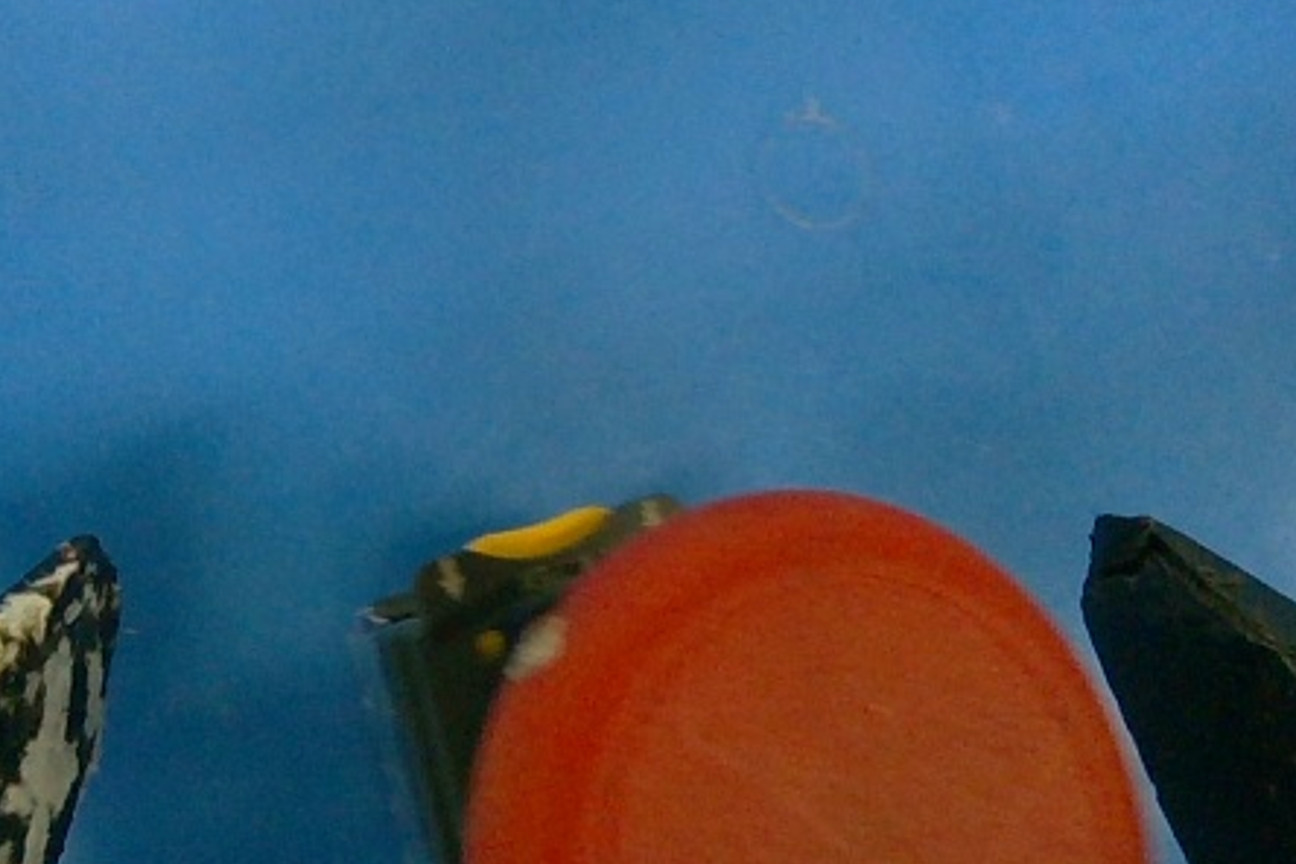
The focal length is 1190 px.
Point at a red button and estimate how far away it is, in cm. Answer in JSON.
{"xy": [807, 751], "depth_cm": 6.1}
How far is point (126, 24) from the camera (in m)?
0.142
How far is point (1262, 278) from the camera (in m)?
0.168
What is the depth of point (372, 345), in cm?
13.7
